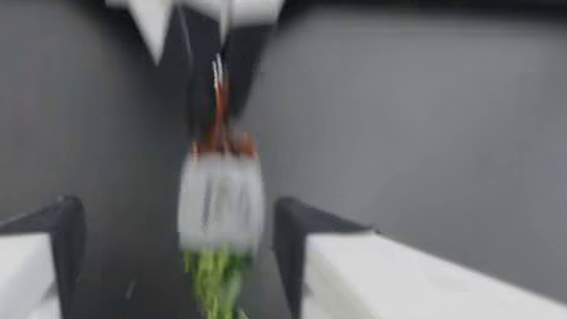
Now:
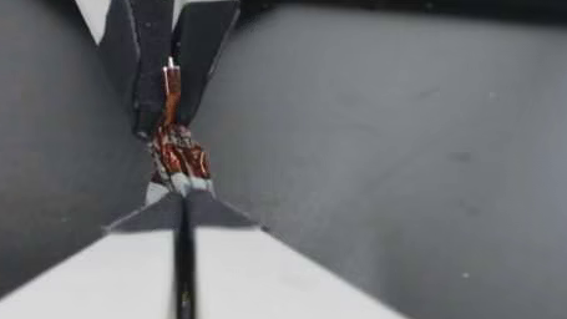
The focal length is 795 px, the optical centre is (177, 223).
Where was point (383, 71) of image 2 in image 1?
[408, 73]
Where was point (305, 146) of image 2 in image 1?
[335, 144]
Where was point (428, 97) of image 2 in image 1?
[452, 97]
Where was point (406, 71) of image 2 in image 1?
[431, 73]
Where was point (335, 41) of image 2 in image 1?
[362, 46]
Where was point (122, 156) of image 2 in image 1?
[163, 156]
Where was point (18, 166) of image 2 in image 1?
[67, 167]
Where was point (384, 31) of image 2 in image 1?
[409, 35]
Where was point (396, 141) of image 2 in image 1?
[422, 138]
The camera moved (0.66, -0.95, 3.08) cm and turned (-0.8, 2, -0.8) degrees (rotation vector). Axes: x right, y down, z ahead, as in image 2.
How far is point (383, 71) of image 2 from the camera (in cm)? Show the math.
Same point in image 1: (408, 73)
Lens distortion: small
Corrected for the turn = (408, 73) rotated by (0.8, -2, 0.8) degrees = (381, 66)
Disparity in y = 66 - 71 = -5 px, too small to triangulate
Estimated depth ≈ 53.5 cm
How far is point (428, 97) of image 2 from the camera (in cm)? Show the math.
Same point in image 1: (452, 97)
Lens distortion: small
Corrected for the turn = (452, 97) rotated by (0.8, -2, 0.8) degrees = (424, 91)
Disparity in y = 91 - 97 = -6 px, too small to triangulate
Estimated depth ≈ 52.2 cm
